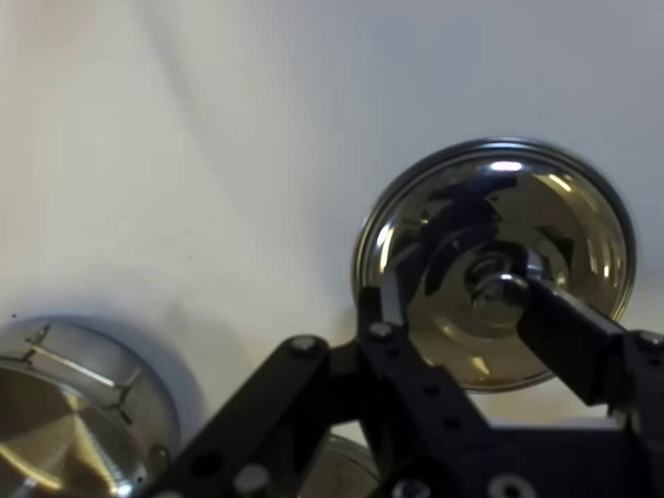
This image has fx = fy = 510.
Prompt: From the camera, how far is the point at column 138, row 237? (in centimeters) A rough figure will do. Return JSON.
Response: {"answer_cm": 18}

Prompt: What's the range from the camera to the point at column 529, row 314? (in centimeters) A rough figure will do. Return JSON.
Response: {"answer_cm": 16}

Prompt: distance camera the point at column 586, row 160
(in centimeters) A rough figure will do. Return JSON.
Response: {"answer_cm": 14}

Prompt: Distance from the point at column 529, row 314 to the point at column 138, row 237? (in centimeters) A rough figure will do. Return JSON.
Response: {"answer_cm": 13}

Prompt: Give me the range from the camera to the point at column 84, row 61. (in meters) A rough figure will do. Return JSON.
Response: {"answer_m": 0.16}

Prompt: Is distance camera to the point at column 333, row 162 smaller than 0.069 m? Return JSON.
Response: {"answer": false}

